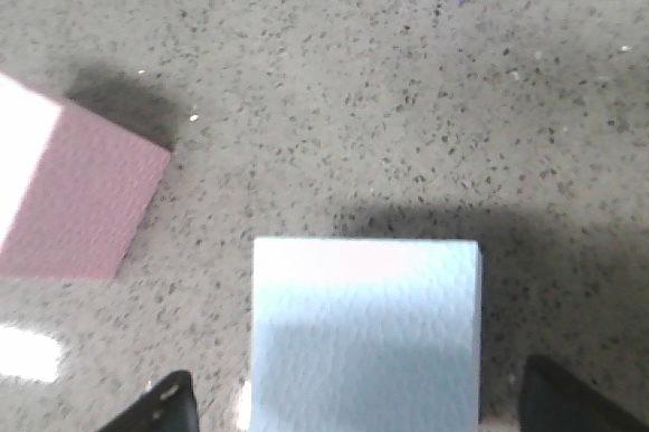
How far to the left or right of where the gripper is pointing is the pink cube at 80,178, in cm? 9.5 to the left
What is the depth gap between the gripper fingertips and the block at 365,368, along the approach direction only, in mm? 21
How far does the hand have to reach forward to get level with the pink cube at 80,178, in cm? 8.5
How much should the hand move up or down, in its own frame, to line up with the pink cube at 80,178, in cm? 3.0 up
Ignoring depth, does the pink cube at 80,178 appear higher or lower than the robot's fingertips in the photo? higher
